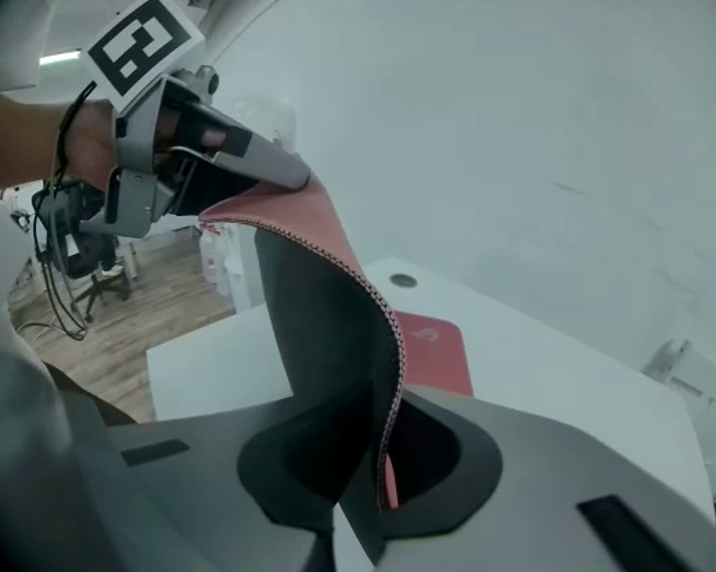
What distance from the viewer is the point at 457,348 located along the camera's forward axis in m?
0.308

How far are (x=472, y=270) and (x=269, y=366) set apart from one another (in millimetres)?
587

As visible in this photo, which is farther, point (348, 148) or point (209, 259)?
point (209, 259)

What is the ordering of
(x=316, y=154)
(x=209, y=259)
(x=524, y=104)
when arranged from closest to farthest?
(x=524, y=104)
(x=316, y=154)
(x=209, y=259)

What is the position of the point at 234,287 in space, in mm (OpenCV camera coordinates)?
(-747, 15, 1197)

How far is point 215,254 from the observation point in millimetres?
1492

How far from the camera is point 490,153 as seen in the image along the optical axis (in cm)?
43.2

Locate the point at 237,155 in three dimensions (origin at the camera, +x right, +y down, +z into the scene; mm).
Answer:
(-84, -86, 119)

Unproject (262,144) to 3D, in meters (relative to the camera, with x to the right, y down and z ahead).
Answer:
(-0.070, -0.098, 0.125)

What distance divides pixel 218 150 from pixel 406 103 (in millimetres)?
682

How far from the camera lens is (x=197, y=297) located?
4.948ft

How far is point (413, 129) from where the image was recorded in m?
0.540

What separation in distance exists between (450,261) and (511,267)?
18.9cm

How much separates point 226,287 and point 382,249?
4.537 ft

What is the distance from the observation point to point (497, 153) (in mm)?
419

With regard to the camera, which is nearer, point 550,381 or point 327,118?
point 550,381

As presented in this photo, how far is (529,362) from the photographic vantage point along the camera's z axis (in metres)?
0.284

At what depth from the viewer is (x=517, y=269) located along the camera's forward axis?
1.616ft

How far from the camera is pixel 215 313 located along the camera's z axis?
1388mm

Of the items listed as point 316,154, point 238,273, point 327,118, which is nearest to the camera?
point 327,118

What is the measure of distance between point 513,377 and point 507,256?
0.378 meters

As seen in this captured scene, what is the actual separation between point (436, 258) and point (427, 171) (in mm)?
283

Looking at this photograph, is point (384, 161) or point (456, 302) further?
point (384, 161)
